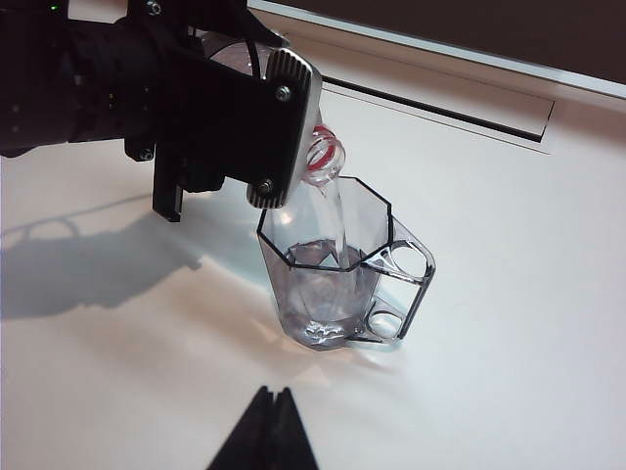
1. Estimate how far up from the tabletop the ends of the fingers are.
190mm
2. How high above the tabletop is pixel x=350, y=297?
62mm
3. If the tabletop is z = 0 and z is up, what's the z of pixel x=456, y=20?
48mm
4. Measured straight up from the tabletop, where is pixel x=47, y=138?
165mm
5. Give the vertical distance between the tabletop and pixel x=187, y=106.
164mm
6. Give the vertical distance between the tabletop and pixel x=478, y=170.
0mm
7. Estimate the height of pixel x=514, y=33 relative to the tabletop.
49mm
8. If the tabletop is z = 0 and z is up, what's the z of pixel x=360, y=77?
0mm
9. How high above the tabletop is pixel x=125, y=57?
186mm
